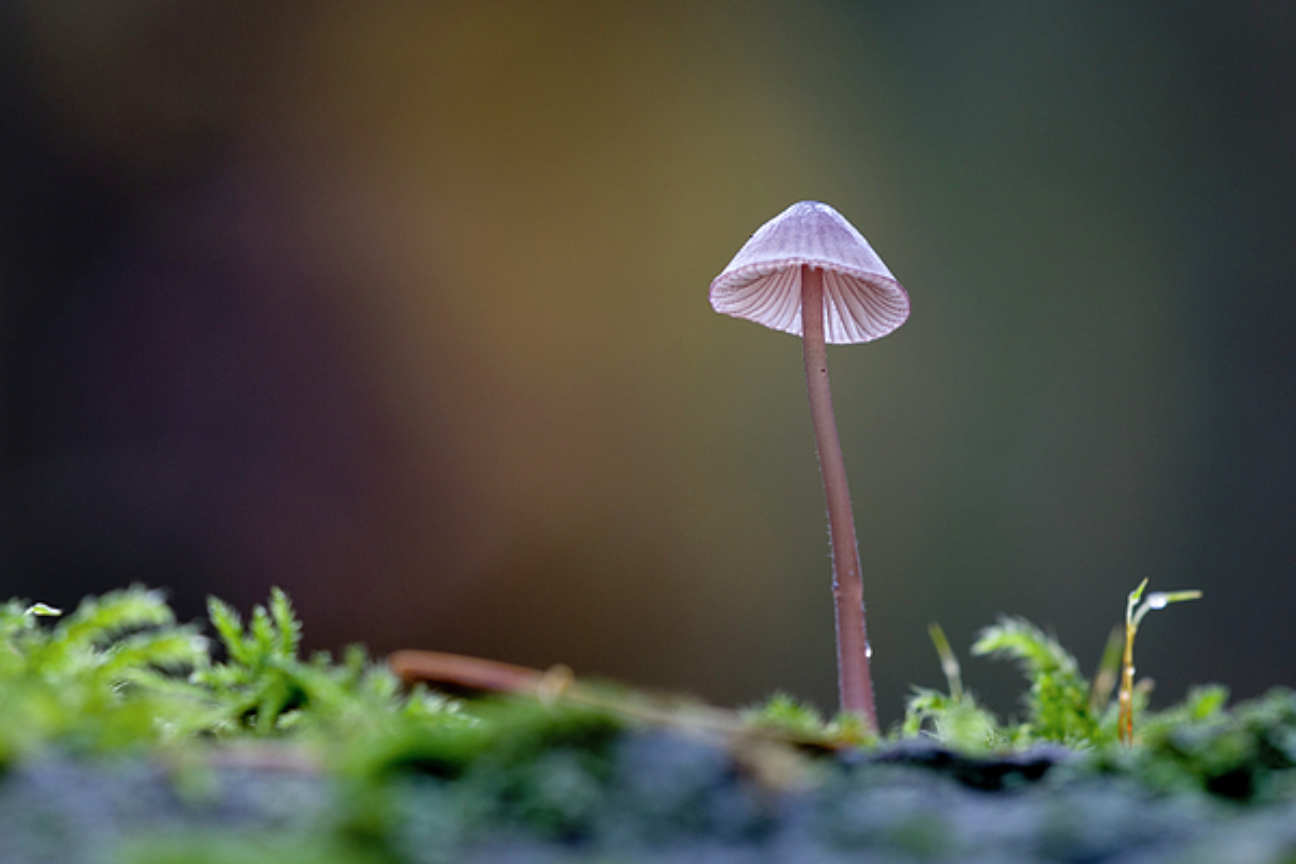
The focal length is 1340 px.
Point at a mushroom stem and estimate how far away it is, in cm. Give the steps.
Location: (837, 513)
Endpoints: (806, 266), (871, 729)
Apparent size = sqrt((871 - 806)**2 + (729 - 266)**2) = 468 px
Actual size ~ 3.3 cm
Depth = focal length * actual size / apparent size = 1340 * 3.3 / 468 = 9.4 cm
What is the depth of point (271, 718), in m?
0.072
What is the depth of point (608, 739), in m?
0.059
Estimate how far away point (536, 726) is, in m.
0.059
